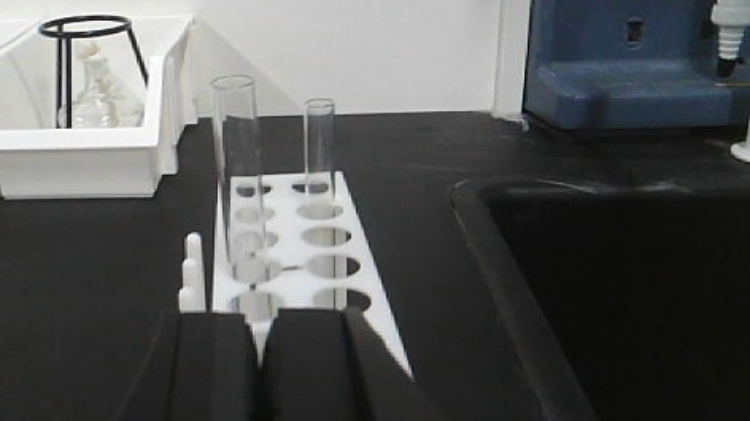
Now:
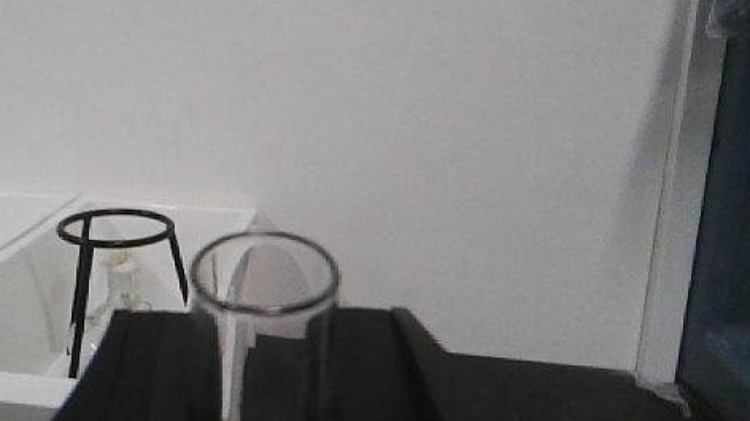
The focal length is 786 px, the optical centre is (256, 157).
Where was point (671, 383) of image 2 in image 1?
[518, 112]
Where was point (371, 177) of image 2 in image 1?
out of view
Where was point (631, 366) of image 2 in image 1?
[489, 105]
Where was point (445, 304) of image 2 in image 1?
[349, 74]
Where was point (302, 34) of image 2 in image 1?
out of view
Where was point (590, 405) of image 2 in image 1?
[456, 130]
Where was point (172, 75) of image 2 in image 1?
out of view
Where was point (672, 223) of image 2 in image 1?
out of view
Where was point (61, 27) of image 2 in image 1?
out of view
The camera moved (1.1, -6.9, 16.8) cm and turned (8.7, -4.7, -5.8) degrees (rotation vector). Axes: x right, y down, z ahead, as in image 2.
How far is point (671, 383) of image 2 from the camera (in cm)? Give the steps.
Match in image 1: (518, 112)
Lens distortion: small
Corrected for the turn = (518, 112) rotated by (-8.7, 4.7, 5.8) degrees = (591, 263)
Disparity in y = 263 - 383 = -120 px
Pixels from centre = 263 - 157 = 106 px
Depth = (focal length · move down - pixels from centre · move ahead) / disparity = (786 · (-6.9) - 106 · 16.8) / (-120) = (-5423.4 - 1780.8) / (-120) = -7204.2 / (-120) = 60.0 cm
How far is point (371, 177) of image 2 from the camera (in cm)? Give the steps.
Match in image 1: out of view, so can't triangulate
Estimated depth ≈ 63.5 cm
